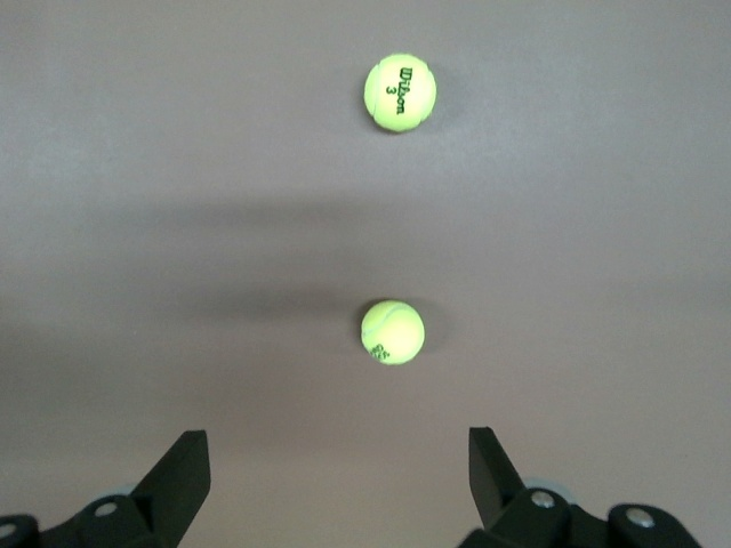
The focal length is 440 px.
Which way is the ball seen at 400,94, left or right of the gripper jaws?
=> Right
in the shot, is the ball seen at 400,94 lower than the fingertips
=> No
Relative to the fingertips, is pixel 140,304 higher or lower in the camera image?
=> Higher
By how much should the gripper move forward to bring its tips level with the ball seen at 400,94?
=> 255 mm
